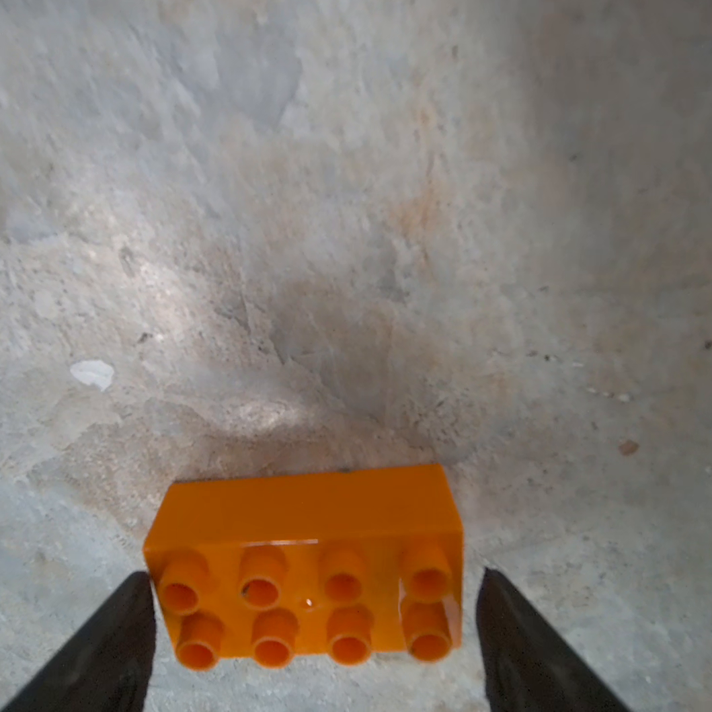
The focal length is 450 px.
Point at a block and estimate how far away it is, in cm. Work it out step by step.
Pixel: (303, 565)
Edge pixels: (152, 578), (463, 562)
Span in the image = √((463 − 152)² + (578 − 562)²) = 311 px
True span ≈ 6.2 cm
Distance from the camera = focal length × true span / span in the image = 450 × 6.2 / 311 = 9.0 cm
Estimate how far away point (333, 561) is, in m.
0.088
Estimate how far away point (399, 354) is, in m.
0.097
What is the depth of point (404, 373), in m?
0.098
